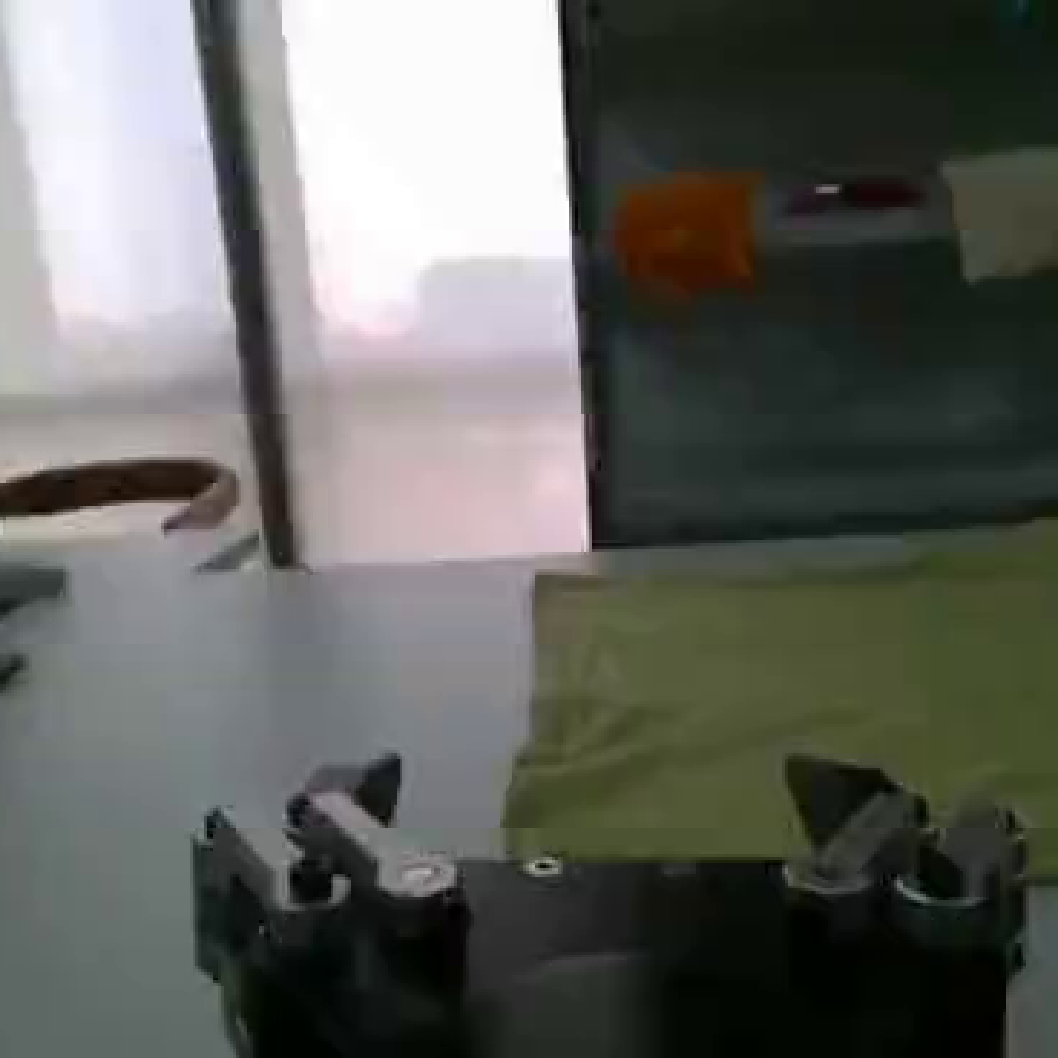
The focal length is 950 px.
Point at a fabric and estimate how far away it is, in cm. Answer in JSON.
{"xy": [1030, 196], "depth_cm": 121.6}
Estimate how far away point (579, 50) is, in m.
1.559
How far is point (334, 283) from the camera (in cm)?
189.7
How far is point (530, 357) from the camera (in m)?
1.874
